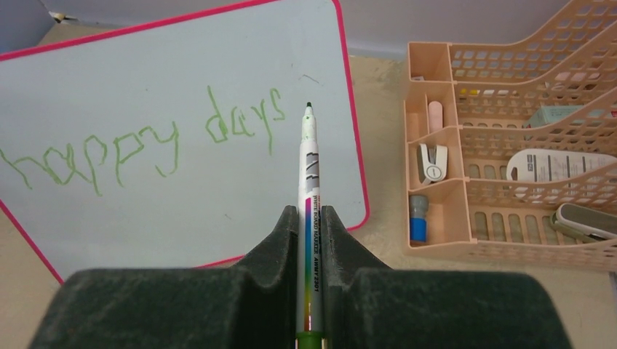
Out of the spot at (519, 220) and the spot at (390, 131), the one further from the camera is the spot at (390, 131).
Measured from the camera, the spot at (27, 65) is 30 cm away.
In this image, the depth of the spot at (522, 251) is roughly 38 cm.
